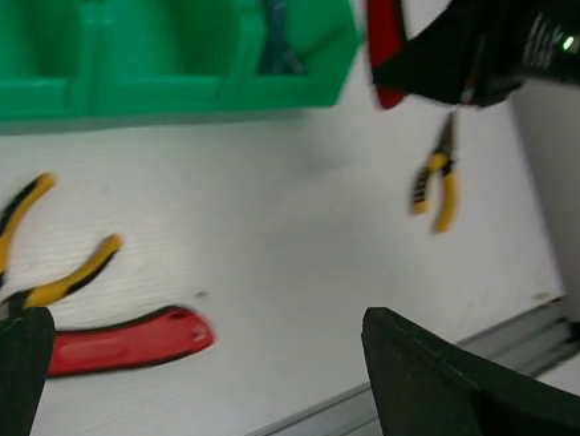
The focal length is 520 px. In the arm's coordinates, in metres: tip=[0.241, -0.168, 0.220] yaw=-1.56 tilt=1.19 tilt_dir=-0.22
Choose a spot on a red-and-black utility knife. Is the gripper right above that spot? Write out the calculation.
Red-and-black utility knife: at (382, 15)
Where the gripper would land: (44, 359)
Error right in the image ≈ 0.199 m
Error up in the image ≈ 0.253 m
Image right, in the arm's axes = (cos(yaw), sin(yaw)) = (cos(-1.56), sin(-1.56)) = (0.011, -1.000)
Image up, in the arm's axes = (-sin(yaw), cos(yaw)) = (1.000, 0.011)
Move = error right × image right + error up × image up = 0.199 × (0.011, -1.000) + 0.253 × (1.000, 0.011) = (0.255, -0.196) m
New position = tip + move = (0.241, -0.168) + (0.255, -0.196) = (0.496, -0.364) m
Length of the move = √(0.255² + (-0.196)²) = 0.322 m
Lined up (within 0.02 m)? 0.322 ≥ 0.02, so no
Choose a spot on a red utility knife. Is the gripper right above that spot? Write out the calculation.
Red utility knife: at (124, 340)
Where the gripper would land: (44, 359)
Error right in the image ≈ 0.047 m
Error up in the image ≈ 0.012 m
Image right, in the arm's axes = (cos(yaw), sin(yaw)) = (cos(-1.56), sin(-1.56)) = (0.011, -1.000)
Image up, in the arm's axes = (-sin(yaw), cos(yaw)) = (1.000, 0.011)
Move = error right × image right + error up × image up = 0.047 × (0.011, -1.000) + 0.012 × (1.000, 0.011) = (0.013, -0.047) m
New position = tip + move = (0.241, -0.168) + (0.013, -0.047) = (0.254, -0.215) m
Length of the move = √(0.013² + (-0.047)²) = 0.049 m
Lined up (within 0.02 m)? 0.049 ≥ 0.02, so no
